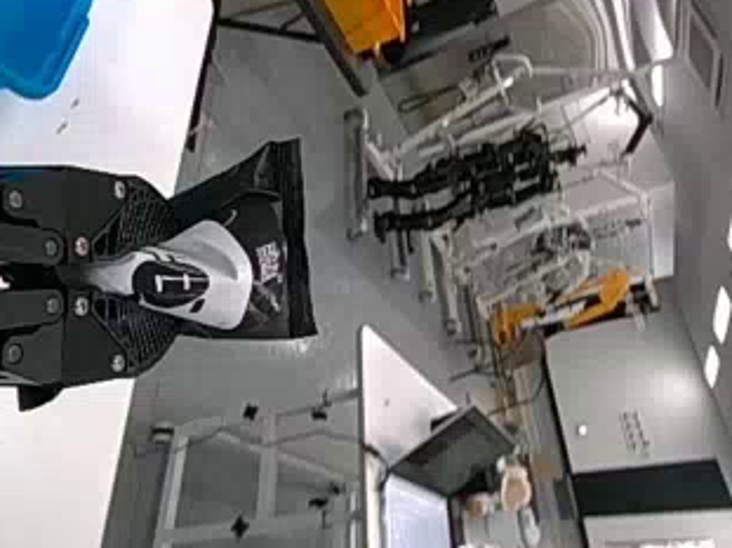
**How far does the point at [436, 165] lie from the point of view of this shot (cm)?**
It's 309.4 cm away.

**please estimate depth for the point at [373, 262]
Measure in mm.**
It's 3296 mm away.

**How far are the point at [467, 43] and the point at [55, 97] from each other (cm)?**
Roughly 472.5 cm.

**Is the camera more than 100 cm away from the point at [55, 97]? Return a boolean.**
False

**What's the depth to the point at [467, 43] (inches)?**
Its depth is about 181.9 in.

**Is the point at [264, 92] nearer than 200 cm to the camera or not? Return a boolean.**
False

